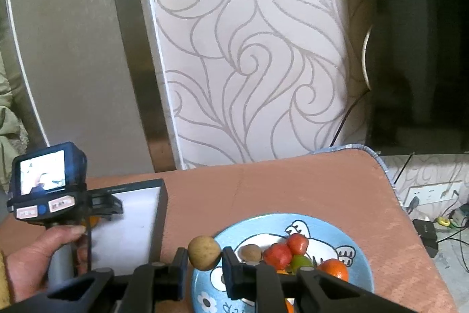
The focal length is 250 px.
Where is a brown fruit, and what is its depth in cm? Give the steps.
Position in the image: (204, 253)
Edge pixels: (200, 235), (209, 270)
Size in pixels = √((209 − 200)² + (270 − 235)²) = 36 px
True size ≈ 1.9 cm
Depth = focal length × true size / size in pixels = 250 × 1.9 / 36 = 13.2 cm
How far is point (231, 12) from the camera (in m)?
0.42
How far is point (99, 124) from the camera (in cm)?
52.9
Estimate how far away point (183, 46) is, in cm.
46.9
